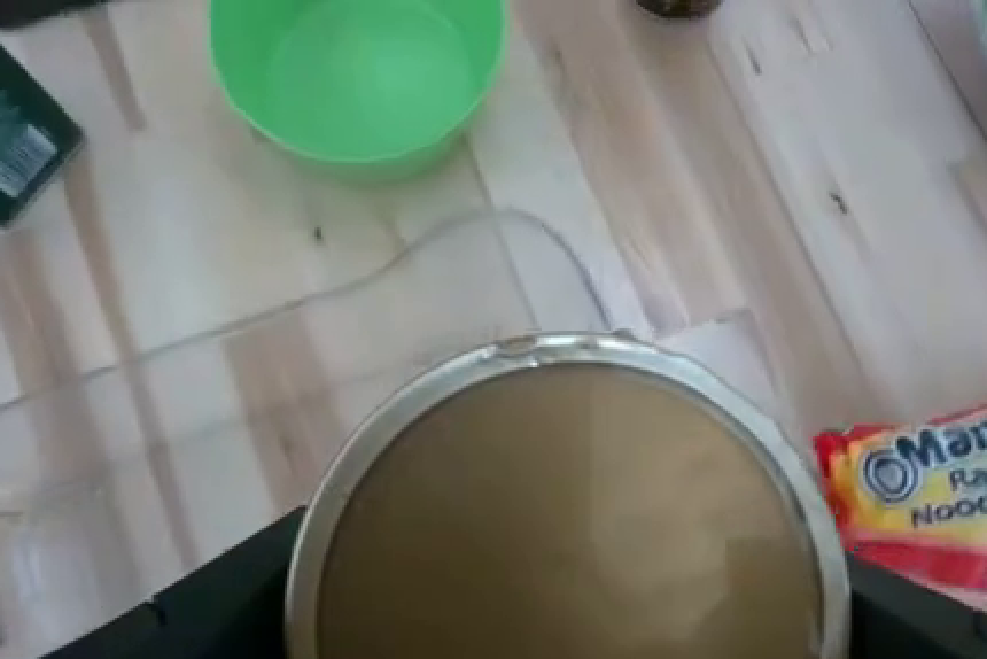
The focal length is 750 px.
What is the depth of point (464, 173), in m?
0.337
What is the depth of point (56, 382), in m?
0.323
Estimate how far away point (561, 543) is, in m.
0.076
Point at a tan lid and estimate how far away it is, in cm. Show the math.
Position in the image: (568, 598)
Edge pixels: (317, 594), (820, 594)
Size in pixels = 820 - 317 = 503 px
True size ≈ 5.2 cm
Distance from the camera = focal length * true size / size in pixels = 750 * 5.2 / 503 = 7.8 cm
